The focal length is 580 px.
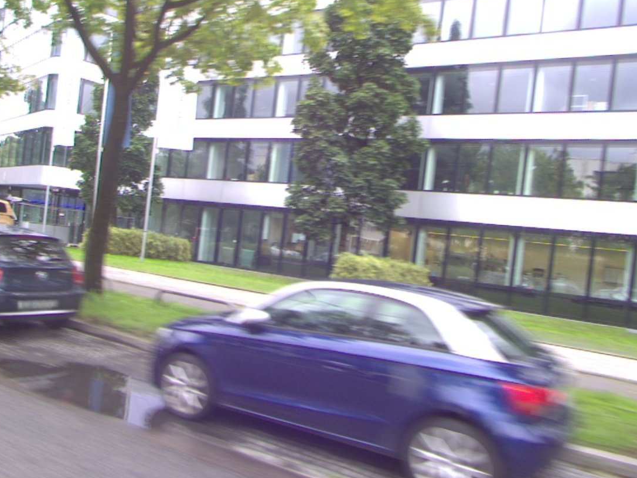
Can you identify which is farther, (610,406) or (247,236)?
(247,236)

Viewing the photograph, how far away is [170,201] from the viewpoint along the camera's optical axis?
3299 cm

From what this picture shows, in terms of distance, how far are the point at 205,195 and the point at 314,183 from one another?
36.6 feet

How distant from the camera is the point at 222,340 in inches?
195

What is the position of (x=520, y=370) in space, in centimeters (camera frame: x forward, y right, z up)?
(402, 139, -87)

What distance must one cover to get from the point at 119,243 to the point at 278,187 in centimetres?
823

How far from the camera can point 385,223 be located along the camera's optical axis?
73.9 feet

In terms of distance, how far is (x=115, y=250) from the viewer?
26.5 metres

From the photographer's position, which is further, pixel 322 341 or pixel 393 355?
pixel 322 341

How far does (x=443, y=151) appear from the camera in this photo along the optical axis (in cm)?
2807

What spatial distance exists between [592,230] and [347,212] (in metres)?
9.36

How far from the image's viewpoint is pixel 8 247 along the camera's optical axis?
841cm

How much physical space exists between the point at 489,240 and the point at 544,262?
251 centimetres

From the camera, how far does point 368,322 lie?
14.5 ft

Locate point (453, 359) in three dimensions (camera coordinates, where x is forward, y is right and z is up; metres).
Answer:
(4.06, 0.94, -0.81)

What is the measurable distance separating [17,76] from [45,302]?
8.93 meters

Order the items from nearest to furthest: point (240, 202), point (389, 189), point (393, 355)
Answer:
1. point (393, 355)
2. point (389, 189)
3. point (240, 202)

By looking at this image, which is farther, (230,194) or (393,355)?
(230,194)

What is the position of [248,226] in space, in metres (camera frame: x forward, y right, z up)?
(35.23, -4.31, 0.77)

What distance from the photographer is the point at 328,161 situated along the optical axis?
22.7 meters

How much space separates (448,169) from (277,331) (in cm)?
2745

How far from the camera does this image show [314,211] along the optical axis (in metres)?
22.0

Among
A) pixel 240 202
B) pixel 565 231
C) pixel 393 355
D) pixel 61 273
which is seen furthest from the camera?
pixel 240 202
